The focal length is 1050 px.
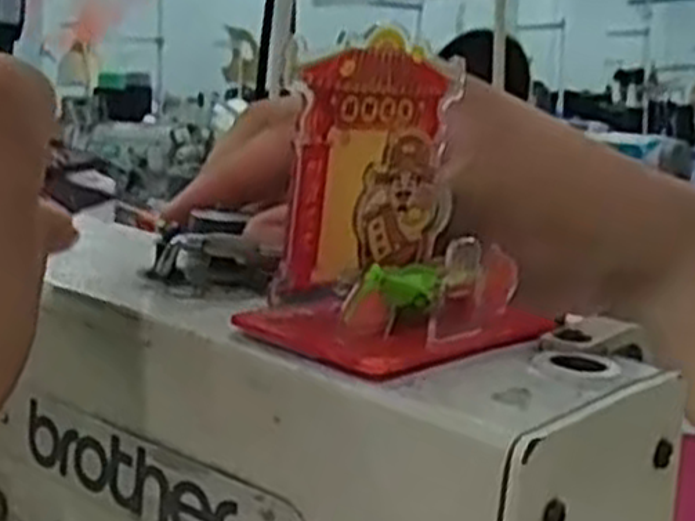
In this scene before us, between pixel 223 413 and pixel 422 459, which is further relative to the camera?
pixel 223 413

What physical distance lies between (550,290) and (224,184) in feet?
0.351

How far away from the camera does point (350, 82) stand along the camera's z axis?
0.255 meters

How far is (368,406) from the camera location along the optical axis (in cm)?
22.3

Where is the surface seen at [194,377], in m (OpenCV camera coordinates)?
(-0.037, 0.028, 0.253)

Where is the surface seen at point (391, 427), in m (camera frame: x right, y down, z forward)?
(0.009, 0.035, 0.219)

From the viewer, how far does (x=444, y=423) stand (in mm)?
213

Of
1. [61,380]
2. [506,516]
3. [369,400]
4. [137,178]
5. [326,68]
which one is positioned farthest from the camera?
[137,178]

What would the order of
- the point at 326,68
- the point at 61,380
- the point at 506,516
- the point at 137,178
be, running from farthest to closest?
the point at 137,178
the point at 61,380
the point at 326,68
the point at 506,516

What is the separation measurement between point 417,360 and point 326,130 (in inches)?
2.34

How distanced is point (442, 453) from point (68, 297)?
127 millimetres

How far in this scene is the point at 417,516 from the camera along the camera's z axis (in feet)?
0.708

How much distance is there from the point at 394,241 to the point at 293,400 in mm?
50

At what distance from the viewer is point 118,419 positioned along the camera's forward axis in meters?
0.272

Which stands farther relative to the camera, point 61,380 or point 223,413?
point 61,380

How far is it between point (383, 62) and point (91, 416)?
120 millimetres

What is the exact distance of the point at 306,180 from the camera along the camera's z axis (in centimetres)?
25.1

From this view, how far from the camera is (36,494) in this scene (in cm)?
29.8

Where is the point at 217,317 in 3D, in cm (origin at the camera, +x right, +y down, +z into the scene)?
(-3.3, 1.4, 26.6)

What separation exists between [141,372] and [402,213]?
0.077m

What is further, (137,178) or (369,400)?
(137,178)

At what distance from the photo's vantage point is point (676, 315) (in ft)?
1.147

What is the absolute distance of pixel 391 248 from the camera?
0.260 m
